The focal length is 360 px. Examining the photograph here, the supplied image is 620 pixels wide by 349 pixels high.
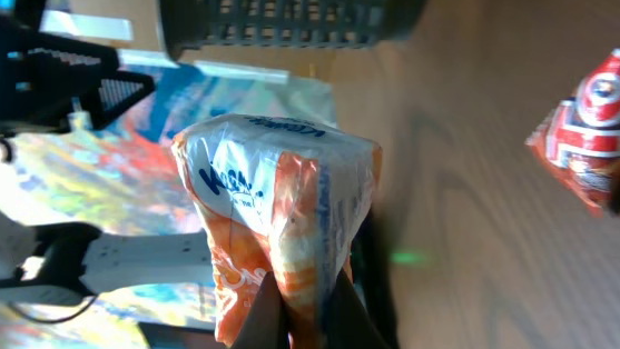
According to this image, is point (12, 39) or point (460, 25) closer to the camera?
point (12, 39)

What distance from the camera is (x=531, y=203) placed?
22.7 centimetres

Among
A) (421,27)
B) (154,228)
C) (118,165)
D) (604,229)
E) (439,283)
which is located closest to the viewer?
(604,229)

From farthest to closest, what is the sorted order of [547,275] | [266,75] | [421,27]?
[266,75], [421,27], [547,275]

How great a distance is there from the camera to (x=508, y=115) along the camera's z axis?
0.833 feet

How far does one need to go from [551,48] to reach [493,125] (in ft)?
0.208

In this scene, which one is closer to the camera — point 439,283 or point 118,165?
point 439,283

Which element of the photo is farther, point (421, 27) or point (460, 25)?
point (421, 27)

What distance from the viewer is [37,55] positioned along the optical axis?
0.244 meters

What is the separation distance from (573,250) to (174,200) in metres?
1.145

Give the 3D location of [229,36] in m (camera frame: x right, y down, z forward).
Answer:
(-0.089, -0.154, 0.395)

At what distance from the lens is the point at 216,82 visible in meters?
0.970

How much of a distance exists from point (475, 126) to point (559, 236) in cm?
11.3

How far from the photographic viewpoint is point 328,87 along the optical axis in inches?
37.14

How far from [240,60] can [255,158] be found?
90.5cm

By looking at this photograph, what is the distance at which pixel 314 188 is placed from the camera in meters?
0.072

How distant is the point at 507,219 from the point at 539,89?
0.086 metres

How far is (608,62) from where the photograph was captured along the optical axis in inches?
5.85

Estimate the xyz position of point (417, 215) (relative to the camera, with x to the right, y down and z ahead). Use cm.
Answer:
(11.0, 4.1, 37.5)

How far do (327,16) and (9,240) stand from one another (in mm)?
464

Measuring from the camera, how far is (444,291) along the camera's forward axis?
31.4cm

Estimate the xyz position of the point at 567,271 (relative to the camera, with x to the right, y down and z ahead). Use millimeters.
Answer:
(138, 52, 198)

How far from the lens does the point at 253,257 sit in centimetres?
9.7
